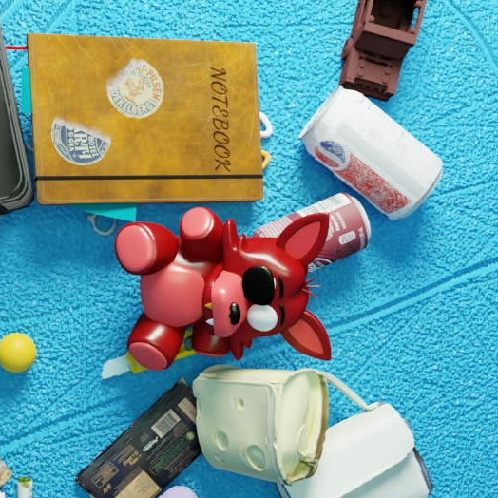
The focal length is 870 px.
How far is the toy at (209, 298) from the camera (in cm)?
84.0
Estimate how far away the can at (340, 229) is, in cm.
89.9
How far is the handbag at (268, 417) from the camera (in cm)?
86.4
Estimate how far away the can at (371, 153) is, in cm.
89.4
